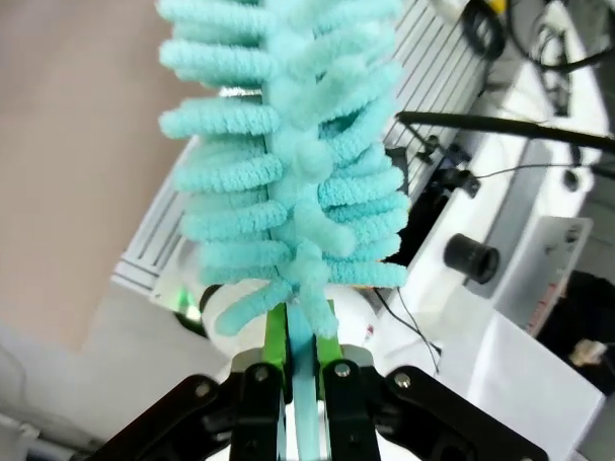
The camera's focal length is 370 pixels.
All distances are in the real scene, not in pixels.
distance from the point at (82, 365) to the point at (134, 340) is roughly thirty centimetres
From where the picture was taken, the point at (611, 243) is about one hundred eighty-three centimetres away.
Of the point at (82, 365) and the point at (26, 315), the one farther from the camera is the point at (82, 365).
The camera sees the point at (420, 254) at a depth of seventy-five centimetres.
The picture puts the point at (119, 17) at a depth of thirty-six centimetres.
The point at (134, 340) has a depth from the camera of one hundred forty-three centimetres.
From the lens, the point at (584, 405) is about thirty-seven centimetres away.
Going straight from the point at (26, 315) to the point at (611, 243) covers two hundred seventy-nine centimetres.
